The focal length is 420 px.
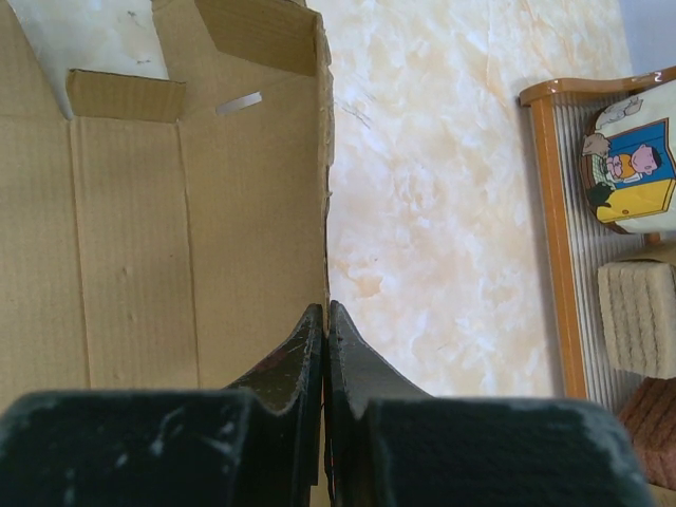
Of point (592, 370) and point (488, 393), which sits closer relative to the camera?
point (488, 393)

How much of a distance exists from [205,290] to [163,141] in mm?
79

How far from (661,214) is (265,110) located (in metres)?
0.335

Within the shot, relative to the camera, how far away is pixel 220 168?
203 millimetres

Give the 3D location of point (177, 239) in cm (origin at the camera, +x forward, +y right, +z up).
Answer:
(21.0, -8.1, 0.9)

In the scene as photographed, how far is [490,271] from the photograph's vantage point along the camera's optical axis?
33.6cm

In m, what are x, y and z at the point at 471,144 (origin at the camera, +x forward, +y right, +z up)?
(0.327, 0.106, 0.089)

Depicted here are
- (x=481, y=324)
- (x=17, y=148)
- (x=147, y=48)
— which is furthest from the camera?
(x=481, y=324)

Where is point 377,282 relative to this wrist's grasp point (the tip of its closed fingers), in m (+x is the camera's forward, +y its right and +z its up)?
(0.130, 0.030, 0.003)

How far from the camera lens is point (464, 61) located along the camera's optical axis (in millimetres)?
326

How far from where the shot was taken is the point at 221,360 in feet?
0.685

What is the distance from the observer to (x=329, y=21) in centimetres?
26.4

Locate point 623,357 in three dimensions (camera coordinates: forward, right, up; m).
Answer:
(0.377, 0.263, -0.093)

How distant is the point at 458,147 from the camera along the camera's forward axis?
0.320 meters

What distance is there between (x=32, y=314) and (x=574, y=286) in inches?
15.34

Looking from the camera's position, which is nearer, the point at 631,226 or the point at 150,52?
the point at 150,52

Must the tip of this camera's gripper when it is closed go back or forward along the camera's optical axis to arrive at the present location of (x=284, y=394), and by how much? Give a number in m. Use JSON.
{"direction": "back", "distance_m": 0.075}

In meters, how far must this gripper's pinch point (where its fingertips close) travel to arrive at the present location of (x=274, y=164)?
0.077

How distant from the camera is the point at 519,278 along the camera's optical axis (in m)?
0.354

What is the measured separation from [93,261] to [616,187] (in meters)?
0.387

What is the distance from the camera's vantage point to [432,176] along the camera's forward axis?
12.04 inches

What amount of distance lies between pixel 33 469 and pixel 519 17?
1.449 ft

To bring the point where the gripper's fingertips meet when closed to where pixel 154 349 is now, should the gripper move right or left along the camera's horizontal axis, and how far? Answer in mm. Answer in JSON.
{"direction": "left", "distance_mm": 86}

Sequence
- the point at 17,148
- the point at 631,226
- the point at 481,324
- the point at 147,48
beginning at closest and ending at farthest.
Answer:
the point at 17,148, the point at 147,48, the point at 481,324, the point at 631,226

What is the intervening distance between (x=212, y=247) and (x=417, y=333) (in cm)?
16.0

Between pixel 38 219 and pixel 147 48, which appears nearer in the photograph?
pixel 38 219

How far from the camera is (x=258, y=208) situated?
0.194 metres
